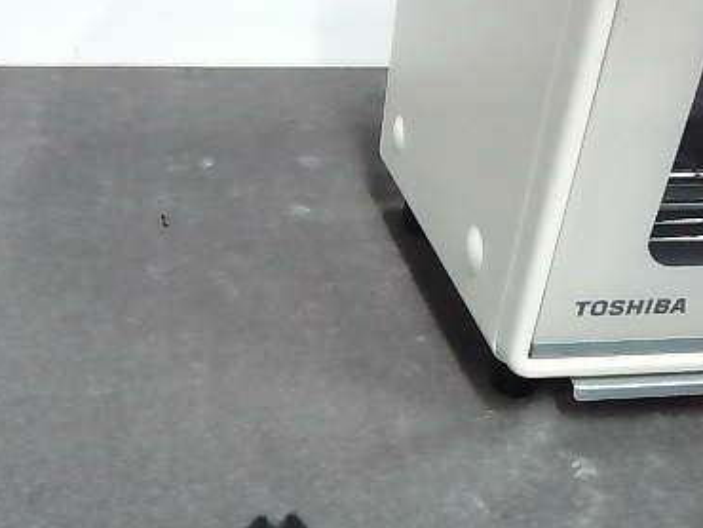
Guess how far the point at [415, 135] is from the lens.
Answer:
42.5 centimeters
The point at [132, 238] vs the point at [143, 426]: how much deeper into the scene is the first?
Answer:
13.4 centimeters
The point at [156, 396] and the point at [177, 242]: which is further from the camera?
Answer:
the point at [177, 242]
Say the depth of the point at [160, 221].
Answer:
47.4 centimeters
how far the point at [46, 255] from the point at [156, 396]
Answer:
13.4 centimeters
